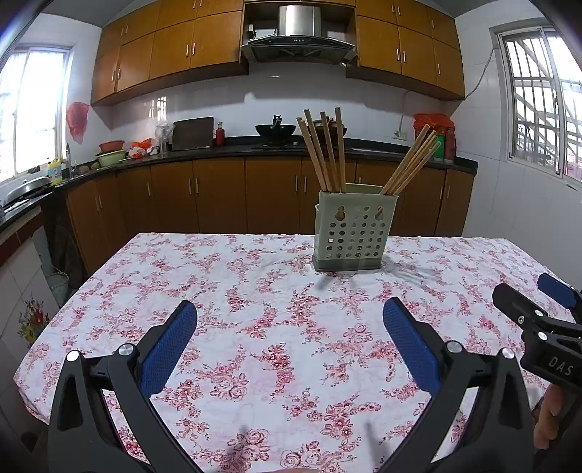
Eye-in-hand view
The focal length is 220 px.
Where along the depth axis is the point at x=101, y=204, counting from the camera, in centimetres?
124.1 cm

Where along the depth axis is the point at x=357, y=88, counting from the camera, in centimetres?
165.3 cm

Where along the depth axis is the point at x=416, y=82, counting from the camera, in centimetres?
135.9 cm

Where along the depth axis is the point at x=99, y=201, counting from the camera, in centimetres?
121.9 cm

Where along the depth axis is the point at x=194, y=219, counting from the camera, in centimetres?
155.7 cm

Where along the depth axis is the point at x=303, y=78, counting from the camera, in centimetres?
162.7 cm

